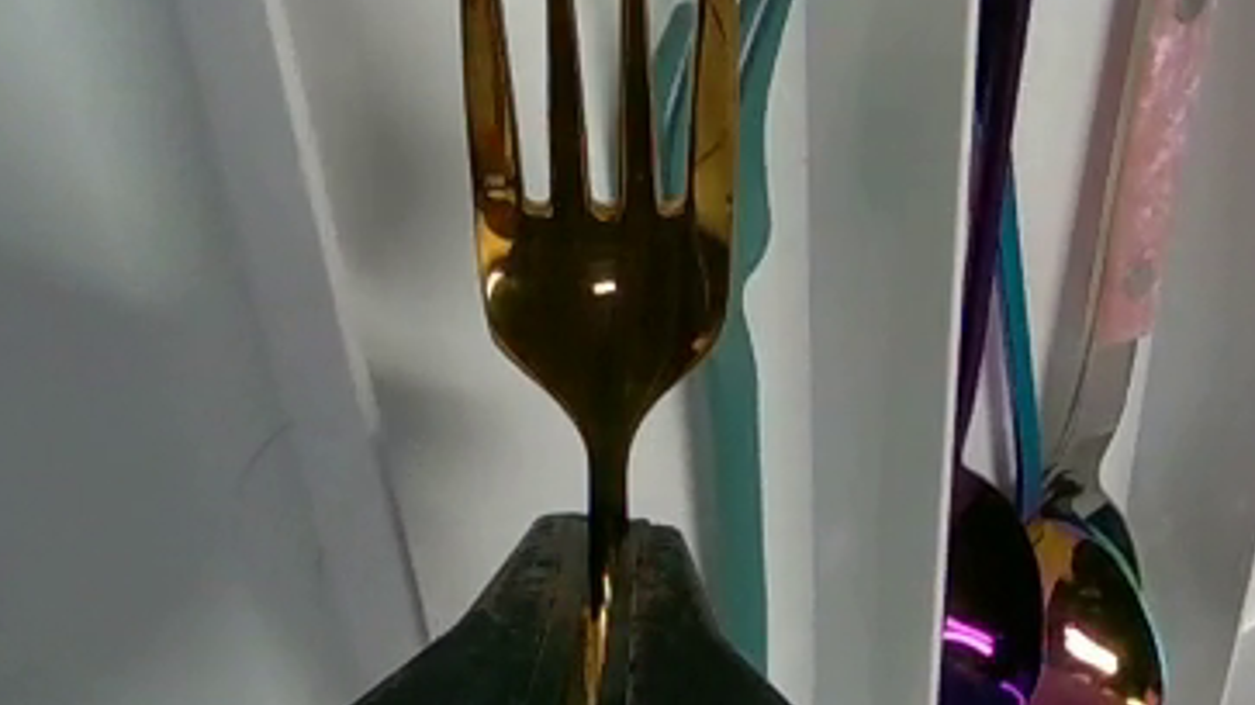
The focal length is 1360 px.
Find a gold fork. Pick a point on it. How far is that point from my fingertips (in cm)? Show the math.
Where the fingertips would meet: at (609, 553), depth ~ 14.9 cm
Gold fork: at (603, 292), depth ~ 12.9 cm
Ahead = object depth - fingertip depth = 12.9 - 14.9 = -2.0 cm
Right of the fingertips ~ 0.0 cm
Down from the fingertips ~ -2.7 cm
Straight-line distance = sqrt(ahead**2 + right**2 + down**2) = sqrt((-2.0)**2 + 0.0**2 + (-2.7)**2) = 3.4 cm
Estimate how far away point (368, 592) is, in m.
0.188
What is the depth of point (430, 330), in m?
0.175
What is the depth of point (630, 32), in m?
0.121
